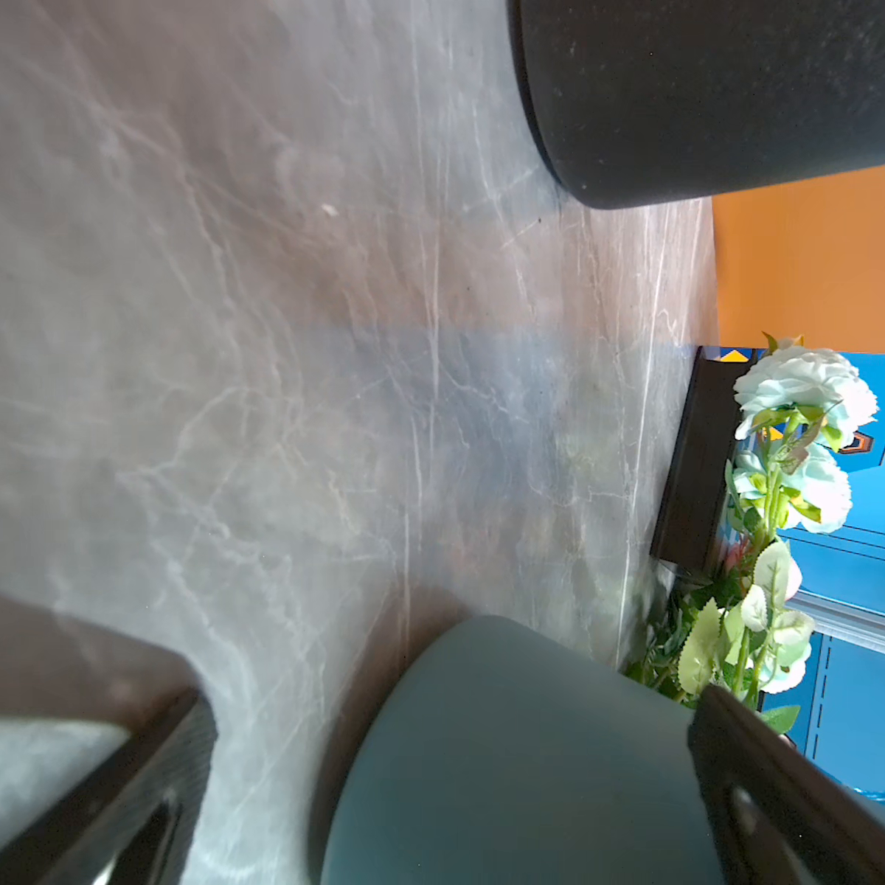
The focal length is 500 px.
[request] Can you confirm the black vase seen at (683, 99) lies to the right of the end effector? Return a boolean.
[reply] true
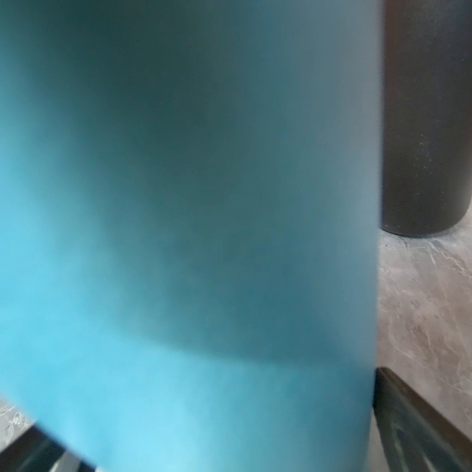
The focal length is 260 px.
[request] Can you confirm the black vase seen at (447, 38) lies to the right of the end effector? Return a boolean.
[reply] true
